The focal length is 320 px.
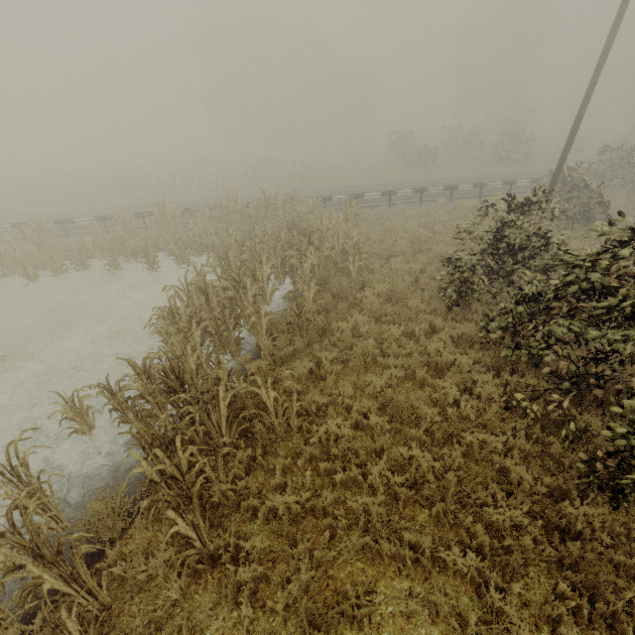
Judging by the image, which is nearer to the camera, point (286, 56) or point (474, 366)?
point (474, 366)

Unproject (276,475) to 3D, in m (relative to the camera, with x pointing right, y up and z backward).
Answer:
(-0.65, -2.49, -5.00)

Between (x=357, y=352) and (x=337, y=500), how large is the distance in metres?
3.04

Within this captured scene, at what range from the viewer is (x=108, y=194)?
25.2m

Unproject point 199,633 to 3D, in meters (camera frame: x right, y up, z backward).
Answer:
(-1.37, -3.68, -3.70)

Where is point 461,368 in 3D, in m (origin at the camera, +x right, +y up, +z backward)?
(3.11, -1.10, -6.84)

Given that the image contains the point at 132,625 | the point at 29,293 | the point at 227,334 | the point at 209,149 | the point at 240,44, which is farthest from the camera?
the point at 209,149

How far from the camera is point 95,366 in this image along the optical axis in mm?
8711

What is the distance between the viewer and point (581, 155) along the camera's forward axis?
1222 inches

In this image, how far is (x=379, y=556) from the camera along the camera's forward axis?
4258 mm

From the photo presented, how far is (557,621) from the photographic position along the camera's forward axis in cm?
364

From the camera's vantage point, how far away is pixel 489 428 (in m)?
5.66

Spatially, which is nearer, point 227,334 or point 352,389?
point 352,389

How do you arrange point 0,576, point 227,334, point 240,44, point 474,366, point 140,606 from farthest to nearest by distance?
point 240,44 → point 227,334 → point 474,366 → point 0,576 → point 140,606

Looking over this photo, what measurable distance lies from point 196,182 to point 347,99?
34485 millimetres

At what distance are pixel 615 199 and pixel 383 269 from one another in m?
16.6

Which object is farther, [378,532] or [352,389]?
[352,389]

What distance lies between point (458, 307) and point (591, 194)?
9832mm

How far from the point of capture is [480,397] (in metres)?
6.54

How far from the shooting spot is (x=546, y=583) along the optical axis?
12.9 ft

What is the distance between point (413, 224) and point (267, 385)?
13.0 meters
